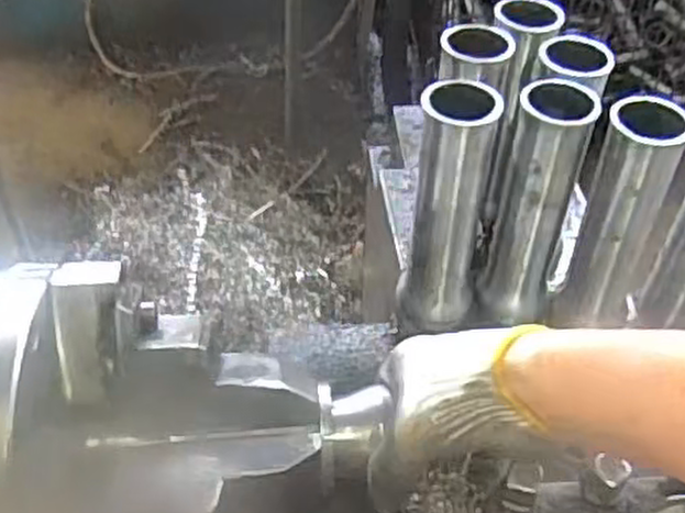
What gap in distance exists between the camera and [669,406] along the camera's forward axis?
0.327 metres

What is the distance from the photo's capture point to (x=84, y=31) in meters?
2.363

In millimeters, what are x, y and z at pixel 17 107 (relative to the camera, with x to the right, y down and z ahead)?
(-895, -411, 2292)

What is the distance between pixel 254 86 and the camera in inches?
87.20

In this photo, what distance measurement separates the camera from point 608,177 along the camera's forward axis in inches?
21.46

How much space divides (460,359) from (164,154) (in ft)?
5.849

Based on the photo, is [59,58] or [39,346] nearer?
[39,346]

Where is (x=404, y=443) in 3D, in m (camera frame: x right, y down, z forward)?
(0.031, 0.093, 0.410)

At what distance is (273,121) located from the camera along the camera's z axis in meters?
2.232

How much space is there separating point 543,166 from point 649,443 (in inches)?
9.87

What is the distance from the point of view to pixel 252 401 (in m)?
0.449

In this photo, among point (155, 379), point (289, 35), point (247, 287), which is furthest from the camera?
point (289, 35)

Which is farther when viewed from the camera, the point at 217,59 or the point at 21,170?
the point at 217,59

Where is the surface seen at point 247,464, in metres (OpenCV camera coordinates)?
(-0.050, 0.110, 0.439)

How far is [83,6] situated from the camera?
7.727 ft

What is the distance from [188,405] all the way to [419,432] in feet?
0.415

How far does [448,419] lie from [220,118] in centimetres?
201.6

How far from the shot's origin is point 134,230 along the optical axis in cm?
127.5

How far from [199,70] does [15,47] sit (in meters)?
0.509

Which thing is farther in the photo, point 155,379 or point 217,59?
point 217,59

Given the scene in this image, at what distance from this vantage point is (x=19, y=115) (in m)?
2.277

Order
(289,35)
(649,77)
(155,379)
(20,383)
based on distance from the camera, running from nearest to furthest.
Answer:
(20,383), (155,379), (289,35), (649,77)
